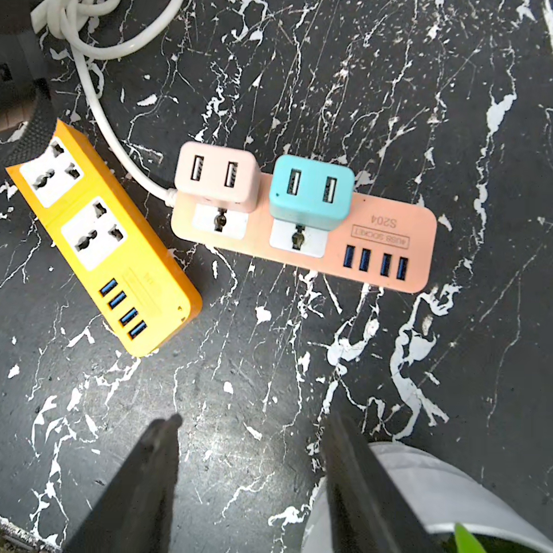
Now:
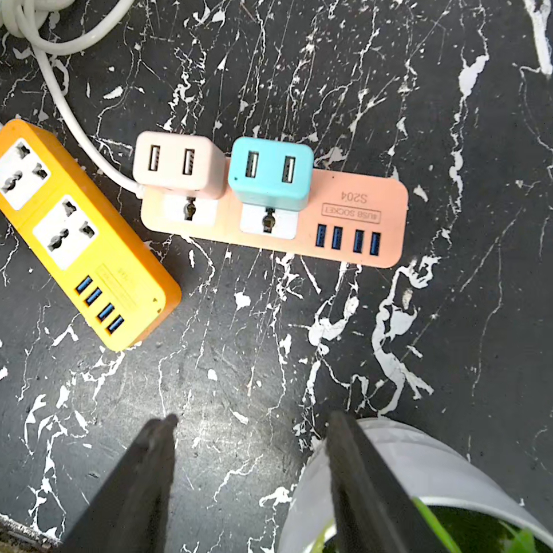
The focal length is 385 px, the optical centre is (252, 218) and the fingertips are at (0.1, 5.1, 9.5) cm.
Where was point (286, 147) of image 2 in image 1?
[328, 167]
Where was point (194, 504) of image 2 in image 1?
[202, 518]
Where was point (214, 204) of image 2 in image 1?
[245, 217]
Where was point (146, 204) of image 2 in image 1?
[177, 212]
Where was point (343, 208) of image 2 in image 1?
[373, 231]
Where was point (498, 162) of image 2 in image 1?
[522, 198]
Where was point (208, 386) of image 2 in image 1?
[223, 398]
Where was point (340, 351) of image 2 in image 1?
[358, 373]
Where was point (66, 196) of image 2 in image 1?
[97, 198]
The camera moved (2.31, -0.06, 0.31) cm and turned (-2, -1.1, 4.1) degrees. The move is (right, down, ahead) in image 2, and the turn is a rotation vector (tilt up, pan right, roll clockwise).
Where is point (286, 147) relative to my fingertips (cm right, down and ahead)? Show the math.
Match in image 1: (328, 167)
Lens distortion: small
Corrected for the turn = (328, 167) rotated by (2, 1.1, -4.1) degrees = (332, 147)
Parallax in x = 332 - 286 = 46 px
Pixels from centre = 332 - 252 = 80 px
Depth = (focal length * move right - pixels from centre * move ahead) / parallax = (385 * 2.31 - 80 * 0.31) / 46 = (889.35 - 24.8) / 46 = 864.55 / 46 = 18.8 cm
Right of the camera ~ 1.7 cm
Down from the camera ~ -3.2 cm
From the fingertips = (right, down, depth) - fingertips = (1.7, -3.2, 18.8) - (0.1, 5.1, 9.5) = (1.6, -8.3, 9.3) cm
If I closed now, would that point be between the fingertips? no
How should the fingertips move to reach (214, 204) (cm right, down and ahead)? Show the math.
Match in image 1: (245, 217)
Lens distortion: small
Corrected for the turn = (245, 217) rotated by (2, 1.1, -4.1) degrees = (252, 204)
Parallax in x = 252 - 214 = 38 px
Pixels from centre = 252 - 252 = 0 px
Depth = (focal length * move right - pixels from centre * move ahead) / parallax = (385 * 2.31 - 0 * 0.31) / 38 = (889.35 - 0) / 38 = 889.35 / 38 = 23.4 cm
Right of the camera = (x - centre x) * depth / focal length = (214 - 252) * 23.4 / 385 = -2.3 cm
Down from the camera = (y - centre y) * depth / focal length = (204 - 218) * 23.4 / 385 = -0.9 cm
From the fingertips = (right, down, depth) - fingertips = (-2.3, -0.9, 23.4) - (0.1, 5.1, 9.5) = (-2.4, -6.0, 13.9) cm
If I closed now, would that point be between the fingertips? no
